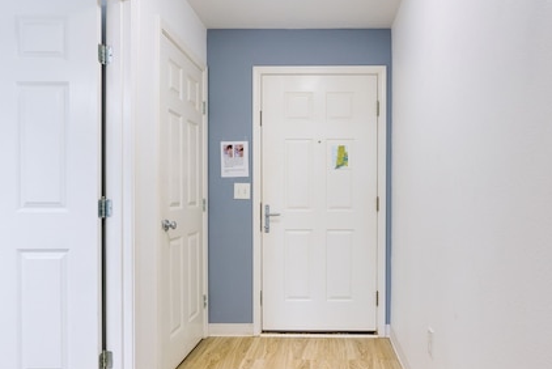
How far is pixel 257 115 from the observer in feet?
10.6

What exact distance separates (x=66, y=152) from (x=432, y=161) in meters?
1.70

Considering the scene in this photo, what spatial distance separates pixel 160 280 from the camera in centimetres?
232

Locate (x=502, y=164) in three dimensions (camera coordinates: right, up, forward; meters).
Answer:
(0.63, 0.06, 1.05)

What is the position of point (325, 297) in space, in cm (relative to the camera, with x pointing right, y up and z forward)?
(40, -90, 314)

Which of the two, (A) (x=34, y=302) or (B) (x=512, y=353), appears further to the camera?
(A) (x=34, y=302)

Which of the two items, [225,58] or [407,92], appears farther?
[225,58]

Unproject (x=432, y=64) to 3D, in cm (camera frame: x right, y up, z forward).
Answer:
(74, 57, 186)

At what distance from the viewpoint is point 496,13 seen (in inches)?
43.7

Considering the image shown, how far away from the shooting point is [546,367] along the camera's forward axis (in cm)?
79

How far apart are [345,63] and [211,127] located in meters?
1.17

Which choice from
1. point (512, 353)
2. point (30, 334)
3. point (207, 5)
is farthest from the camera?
point (207, 5)

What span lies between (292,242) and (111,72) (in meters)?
1.76

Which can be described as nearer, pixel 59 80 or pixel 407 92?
pixel 59 80

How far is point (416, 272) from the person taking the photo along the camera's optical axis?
2.12m

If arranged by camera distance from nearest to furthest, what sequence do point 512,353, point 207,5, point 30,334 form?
point 512,353, point 30,334, point 207,5

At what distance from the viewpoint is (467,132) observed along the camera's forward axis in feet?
4.41

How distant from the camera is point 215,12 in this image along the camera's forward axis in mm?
3044

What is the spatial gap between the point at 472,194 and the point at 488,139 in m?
0.21

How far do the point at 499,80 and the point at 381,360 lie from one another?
2089 mm

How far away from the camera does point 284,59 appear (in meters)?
3.24

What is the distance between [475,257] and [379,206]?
1.85 meters

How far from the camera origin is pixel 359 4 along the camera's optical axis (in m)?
2.79
